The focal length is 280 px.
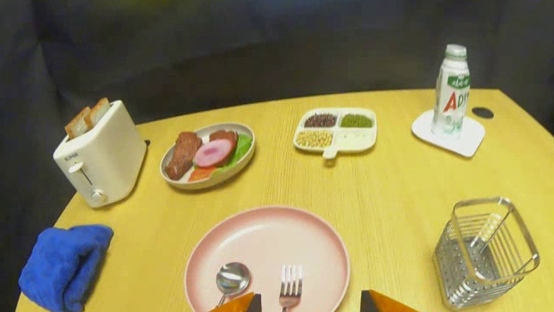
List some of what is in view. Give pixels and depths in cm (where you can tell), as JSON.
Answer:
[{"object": "wire cutlery holder", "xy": [485, 253]}, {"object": "pink plate", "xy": [307, 241], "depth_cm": 31.5}, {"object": "spoon", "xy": [231, 279], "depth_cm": 28.0}]

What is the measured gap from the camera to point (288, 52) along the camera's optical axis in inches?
24.39

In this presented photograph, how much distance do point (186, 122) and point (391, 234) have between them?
1.882 ft

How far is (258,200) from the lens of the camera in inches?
15.92

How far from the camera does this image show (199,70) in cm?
65.5

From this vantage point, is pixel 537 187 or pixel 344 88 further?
pixel 344 88

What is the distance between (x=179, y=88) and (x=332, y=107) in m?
0.403

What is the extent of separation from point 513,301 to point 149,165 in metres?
0.668

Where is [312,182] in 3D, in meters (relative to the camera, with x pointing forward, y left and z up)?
(0.416, -0.053, -0.046)

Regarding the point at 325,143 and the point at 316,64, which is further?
the point at 316,64

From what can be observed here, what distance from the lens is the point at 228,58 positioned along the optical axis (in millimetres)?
635

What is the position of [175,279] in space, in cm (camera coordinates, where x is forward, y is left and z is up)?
(30.7, 13.8, -17.7)

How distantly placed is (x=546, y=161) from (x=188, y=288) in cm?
64.4

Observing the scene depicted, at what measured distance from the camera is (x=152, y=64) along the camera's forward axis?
645mm

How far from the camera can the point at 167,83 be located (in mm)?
679

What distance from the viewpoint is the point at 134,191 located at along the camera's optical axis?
486mm

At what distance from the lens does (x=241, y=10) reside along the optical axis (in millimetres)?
558

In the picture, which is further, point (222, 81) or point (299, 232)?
point (222, 81)
